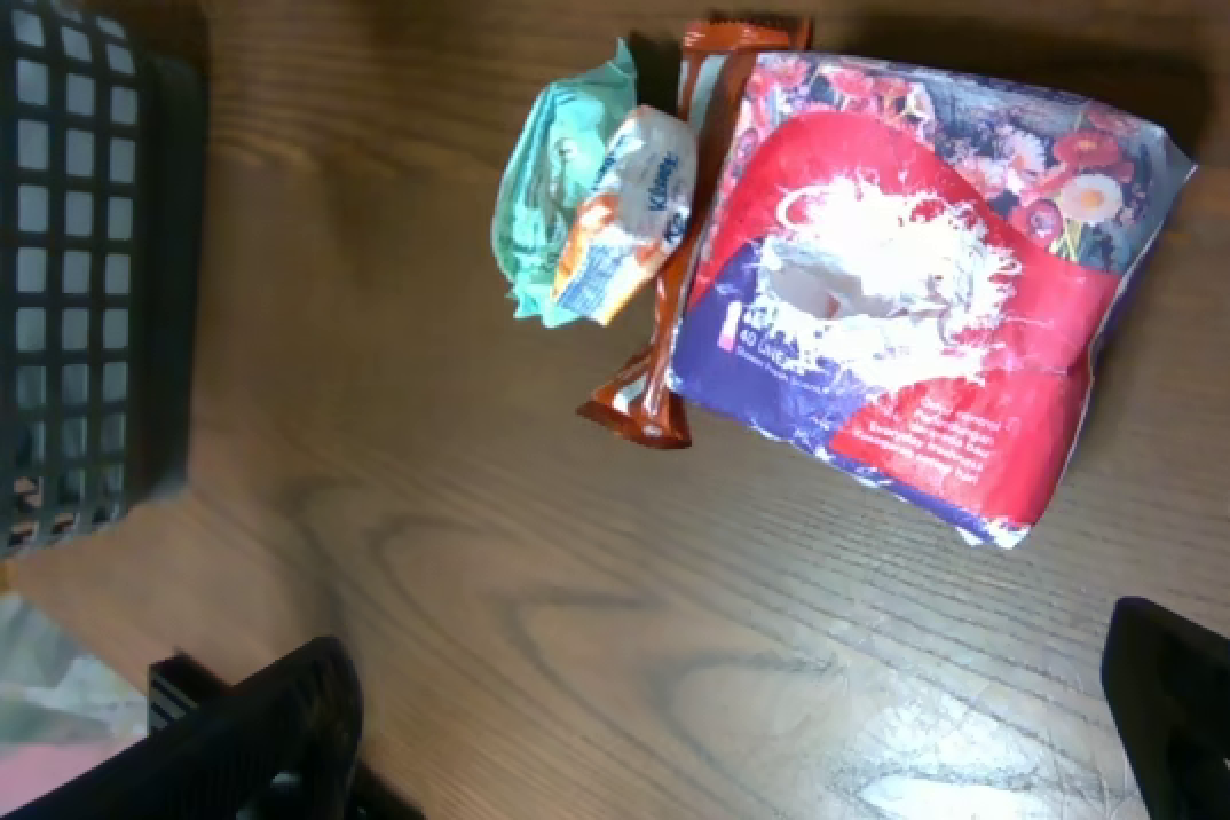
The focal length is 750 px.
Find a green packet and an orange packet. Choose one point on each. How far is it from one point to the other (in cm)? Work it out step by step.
Green packet: at (585, 104), depth ≈ 27.9 cm
Orange packet: at (635, 408), depth ≈ 29.4 cm
Offset across the image ≈ 11.6 cm
Depth offset = 29.4 - 27.9 = 1.5 cm
Straight-line distance = √(offset across the image² + depth offset²) = √(11.6² + 1.5²) = 11.7 cm
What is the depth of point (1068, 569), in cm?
25.1
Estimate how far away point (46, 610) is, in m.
0.723
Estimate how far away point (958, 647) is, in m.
0.273
